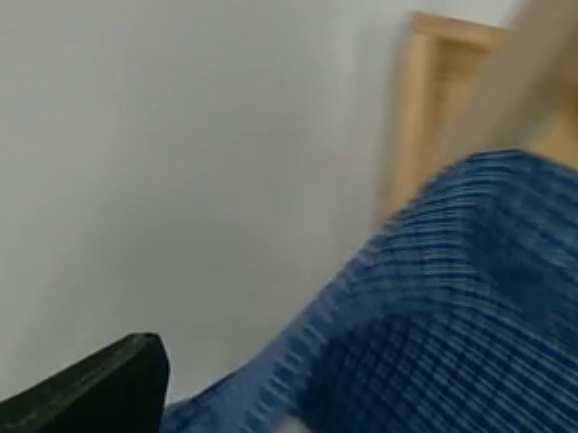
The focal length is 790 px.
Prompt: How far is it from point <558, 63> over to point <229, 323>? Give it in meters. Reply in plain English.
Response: A straight line from point <558, 63> to point <229, 323> would be 0.266 m long.

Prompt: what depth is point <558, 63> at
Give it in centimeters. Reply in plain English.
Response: The camera sees point <558, 63> at a depth of 25.1 cm.

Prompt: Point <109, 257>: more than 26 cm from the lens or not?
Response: yes

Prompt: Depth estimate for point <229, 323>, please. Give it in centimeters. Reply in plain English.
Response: The z-distance from the camera to point <229, 323> is 45.8 cm.

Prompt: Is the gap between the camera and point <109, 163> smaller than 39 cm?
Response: no

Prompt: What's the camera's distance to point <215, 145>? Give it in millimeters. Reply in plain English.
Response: Relative to the camera, point <215, 145> sits at a depth of 496 mm.

